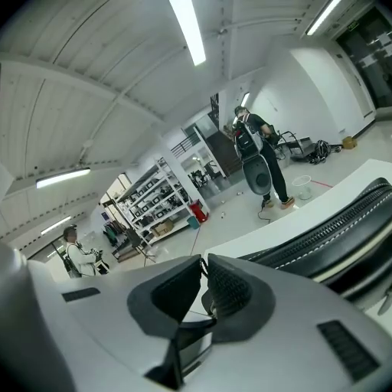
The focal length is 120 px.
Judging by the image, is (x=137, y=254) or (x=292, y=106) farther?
(x=137, y=254)

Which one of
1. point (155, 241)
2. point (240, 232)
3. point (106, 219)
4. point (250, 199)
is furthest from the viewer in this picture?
point (106, 219)

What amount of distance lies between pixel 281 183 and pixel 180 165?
88.92 inches

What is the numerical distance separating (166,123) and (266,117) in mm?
3361

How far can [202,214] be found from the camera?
2669 millimetres

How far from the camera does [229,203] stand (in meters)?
2.73

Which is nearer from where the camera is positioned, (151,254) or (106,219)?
(151,254)

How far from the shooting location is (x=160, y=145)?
2.77m

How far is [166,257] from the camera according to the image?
2280 millimetres

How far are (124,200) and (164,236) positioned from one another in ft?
5.37

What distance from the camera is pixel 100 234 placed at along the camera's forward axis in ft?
13.20

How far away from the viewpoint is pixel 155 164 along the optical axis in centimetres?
246.3

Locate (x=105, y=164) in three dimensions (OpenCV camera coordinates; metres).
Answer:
(-2.421, -0.856, 2.655)

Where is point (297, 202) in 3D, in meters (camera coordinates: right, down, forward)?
(1.412, 0.084, 1.272)

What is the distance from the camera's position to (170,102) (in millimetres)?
2146

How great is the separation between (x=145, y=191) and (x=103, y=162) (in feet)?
4.63

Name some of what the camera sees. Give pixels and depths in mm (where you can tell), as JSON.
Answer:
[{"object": "zipper", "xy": [343, 217]}, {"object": "person", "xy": [276, 170], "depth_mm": 1269}]

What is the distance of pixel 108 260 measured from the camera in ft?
12.43
